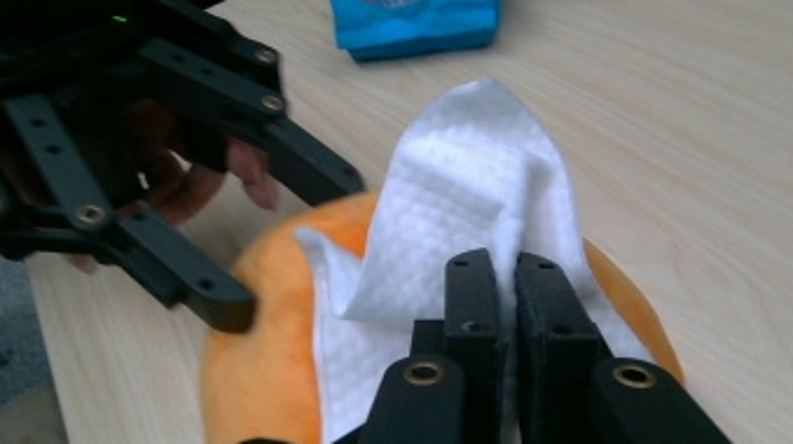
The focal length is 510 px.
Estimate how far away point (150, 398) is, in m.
0.216
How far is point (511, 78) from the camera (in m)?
0.326
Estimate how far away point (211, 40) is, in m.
0.176
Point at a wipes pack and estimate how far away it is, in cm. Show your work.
Position in the image: (405, 15)
Endpoints: (335, 17), (497, 17)
Span in pixels = 497 - 335 = 162 px
Actual span: about 10.7 cm
Depth = focal length * actual span / span in pixels = 510 * 10.7 / 162 = 33.7 cm
